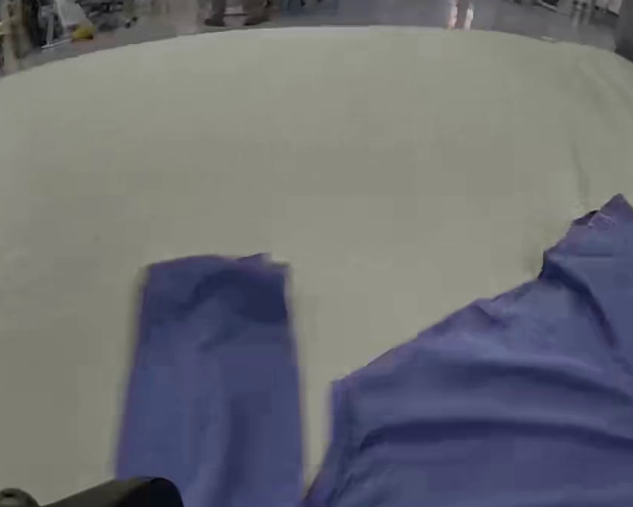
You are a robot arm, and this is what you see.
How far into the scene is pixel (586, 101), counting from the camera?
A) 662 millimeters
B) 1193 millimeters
A)
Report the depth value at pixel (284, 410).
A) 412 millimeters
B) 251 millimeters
B)
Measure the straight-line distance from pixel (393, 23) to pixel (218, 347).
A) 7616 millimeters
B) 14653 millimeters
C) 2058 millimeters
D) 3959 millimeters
D)
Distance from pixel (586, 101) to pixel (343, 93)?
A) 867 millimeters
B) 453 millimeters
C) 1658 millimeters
B)
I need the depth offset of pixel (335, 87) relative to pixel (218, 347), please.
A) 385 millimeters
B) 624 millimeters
A)
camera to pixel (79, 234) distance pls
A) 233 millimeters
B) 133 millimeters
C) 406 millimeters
C)
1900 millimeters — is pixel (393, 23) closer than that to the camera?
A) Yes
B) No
B)
